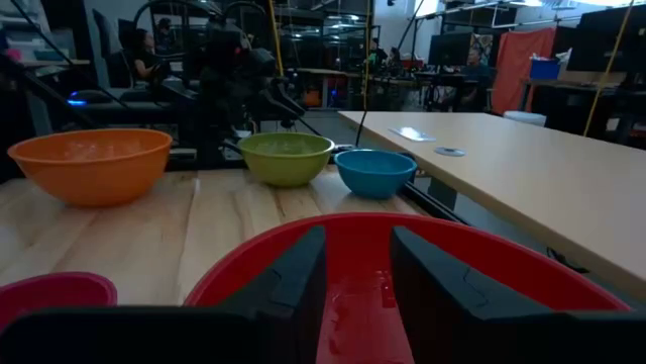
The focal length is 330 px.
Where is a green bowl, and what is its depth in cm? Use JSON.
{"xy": [299, 157], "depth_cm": 58.8}
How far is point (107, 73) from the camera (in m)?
3.421
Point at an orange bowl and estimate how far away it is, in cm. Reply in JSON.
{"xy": [95, 167], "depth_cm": 45.4}
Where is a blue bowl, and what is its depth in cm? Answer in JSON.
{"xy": [370, 173], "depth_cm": 55.7}
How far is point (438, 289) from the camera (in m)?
0.070
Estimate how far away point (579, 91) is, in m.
2.640
